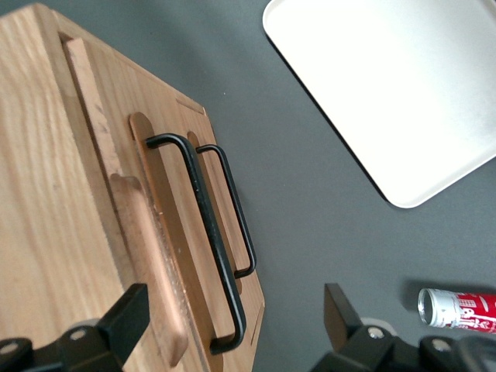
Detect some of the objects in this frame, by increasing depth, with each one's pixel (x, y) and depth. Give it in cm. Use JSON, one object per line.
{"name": "wooden cabinet", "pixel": [91, 211], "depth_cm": 16.5}
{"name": "red soda can", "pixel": [438, 308], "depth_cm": 42.3}
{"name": "white tray", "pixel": [409, 86], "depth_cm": 43.7}

